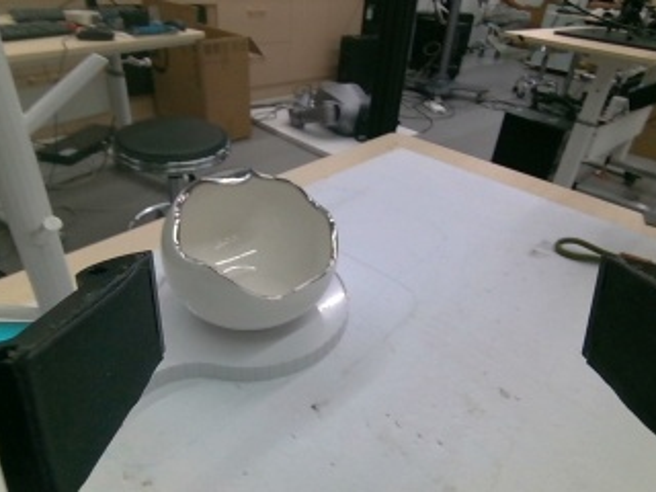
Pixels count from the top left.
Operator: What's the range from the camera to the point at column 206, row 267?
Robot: ~0.286 metres
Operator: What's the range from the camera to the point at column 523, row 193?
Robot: ~0.666 metres
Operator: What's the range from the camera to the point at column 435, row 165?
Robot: ~0.736 metres
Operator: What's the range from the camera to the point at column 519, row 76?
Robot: ~4.116 metres
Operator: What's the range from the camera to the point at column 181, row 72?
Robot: ~2.157 metres
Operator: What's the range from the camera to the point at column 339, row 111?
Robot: ~2.466 metres
